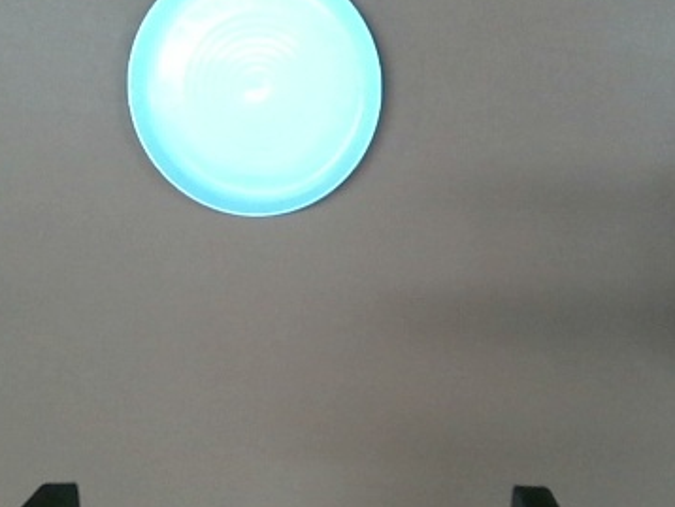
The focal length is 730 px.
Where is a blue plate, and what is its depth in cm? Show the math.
Location: (257, 83)
Endpoints: (127, 85), (381, 85)
Size in pixels = 381 - 127 = 254 px
Actual size ≈ 18.8 cm
Distance from the camera = focal length × actual size / size in pixels = 730 × 18.8 / 254 = 54.0 cm
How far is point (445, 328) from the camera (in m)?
0.583
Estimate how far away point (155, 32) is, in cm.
53.6
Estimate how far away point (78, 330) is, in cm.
59.9
